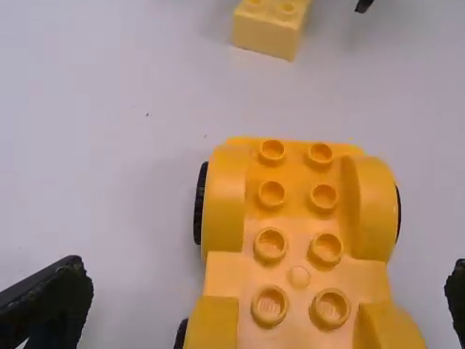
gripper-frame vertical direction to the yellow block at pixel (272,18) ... up
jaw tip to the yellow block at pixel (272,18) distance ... 11.9 cm
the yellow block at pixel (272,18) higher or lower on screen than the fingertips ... higher
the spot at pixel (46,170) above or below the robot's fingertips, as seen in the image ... above
